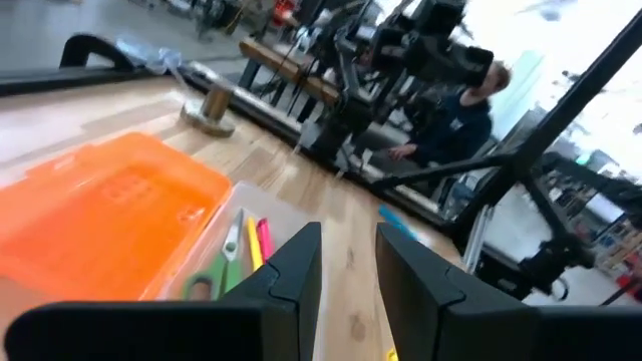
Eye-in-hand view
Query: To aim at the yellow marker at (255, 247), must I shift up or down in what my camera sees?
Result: Down from the camera's view.
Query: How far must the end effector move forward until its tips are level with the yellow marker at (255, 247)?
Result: 8.5 in.
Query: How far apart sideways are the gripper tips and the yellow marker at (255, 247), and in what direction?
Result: Approximately 3.4 in left.
